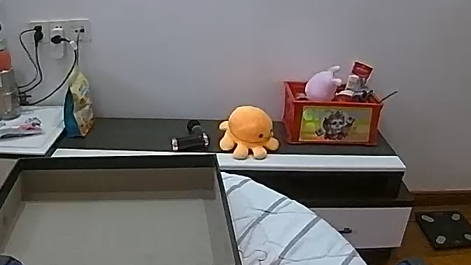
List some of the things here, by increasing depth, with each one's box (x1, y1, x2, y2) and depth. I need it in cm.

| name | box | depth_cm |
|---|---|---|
| orange octopus plush | [220, 106, 279, 159] | 136.4 |
| red toy box | [283, 82, 384, 145] | 143.6 |

